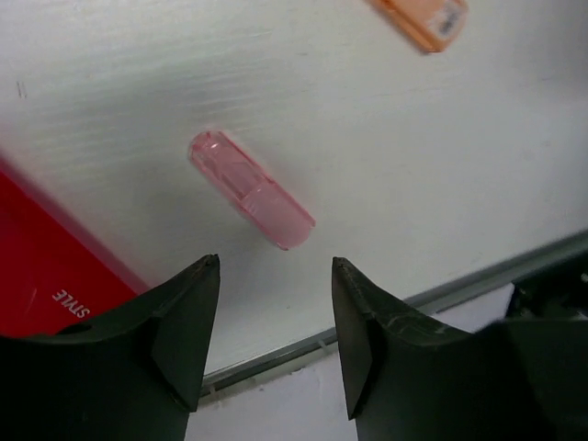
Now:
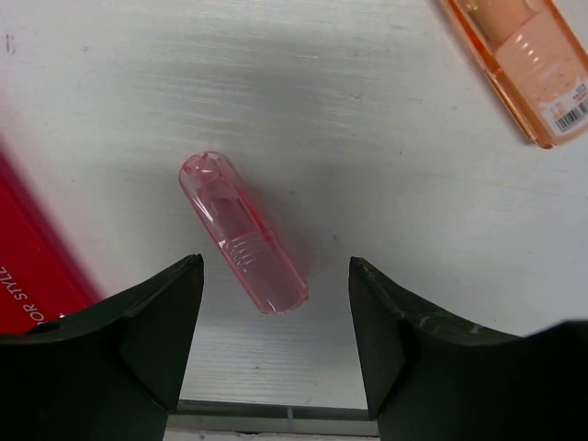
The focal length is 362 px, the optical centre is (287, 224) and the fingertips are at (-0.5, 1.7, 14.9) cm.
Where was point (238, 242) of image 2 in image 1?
[251, 195]
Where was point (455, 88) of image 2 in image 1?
[368, 28]
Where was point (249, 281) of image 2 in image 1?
[267, 225]
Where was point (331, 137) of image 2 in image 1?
[295, 90]
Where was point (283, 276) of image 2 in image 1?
[292, 212]
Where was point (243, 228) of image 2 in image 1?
[253, 182]
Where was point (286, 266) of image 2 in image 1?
[292, 204]
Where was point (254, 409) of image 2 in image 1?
[293, 350]
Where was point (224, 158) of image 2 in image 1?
[220, 132]
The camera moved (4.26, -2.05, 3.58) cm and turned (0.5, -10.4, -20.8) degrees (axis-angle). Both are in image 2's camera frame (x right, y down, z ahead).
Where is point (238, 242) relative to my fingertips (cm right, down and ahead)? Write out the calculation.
Match in image 1: (251, 195)
Lens distortion: small
Corrected for the turn = (251, 195) rotated by (-0.5, 10.4, 20.8) degrees = (328, 199)
Disparity in x = 328 - 238 = 90 px
Pixels from centre = 328 - 287 = 41 px
Depth = (focal length * move right - pixels from centre * move ahead) / disparity = (362 * 4.26 - 41 * 3.58) / 90 = (1542.12 - 146.78) / 90 = 1395.34 / 90 = 15.5 cm
Right of the camera = (x - centre x) * depth / focal length = (238 - 287) * 15.5 / 362 = -2.1 cm
Down from the camera = (y - centre y) * depth / focal length = (242 - 224) * 15.5 / 362 = 0.8 cm
Offset = (right, down, depth) - fingertips = (-2.1, 0.8, 15.5) - (-0.5, 1.7, 14.9) = (-1.6, -0.9, 0.6) cm
Is that point where the fingertips would close? maybe
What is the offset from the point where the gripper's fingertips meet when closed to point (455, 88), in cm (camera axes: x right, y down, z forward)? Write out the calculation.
Match in image 1: (368, 28)
Lens distortion: small
Corrected for the turn = (368, 28) rotated by (-0.5, 10.4, 20.8) degrees = (510, 74)
Disparity in x = 510 - 455 = 55 px
Pixels from centre = 510 - 287 = 223 px
Depth = (focal length * move right - pixels from centre * move ahead) / disparity = (362 * 4.26 - 223 * 3.58) / 55 = (1542.12 - 798.34) / 55 = 743.78 / 55 = 13.5 cm
Right of the camera = (x - centre x) * depth / focal length = (455 - 287) * 13.5 / 362 = 6.3 cm
Down from the camera = (y - centre y) * depth / focal length = (88 - 224) * 13.5 / 362 = -5.1 cm
Offset = (right, down, depth) - fingertips = (6.3, -5.1, 13.5) - (-0.5, 1.7, 14.9) = (6.8, -6.8, -1.4) cm
Is that point where the fingertips would close? no
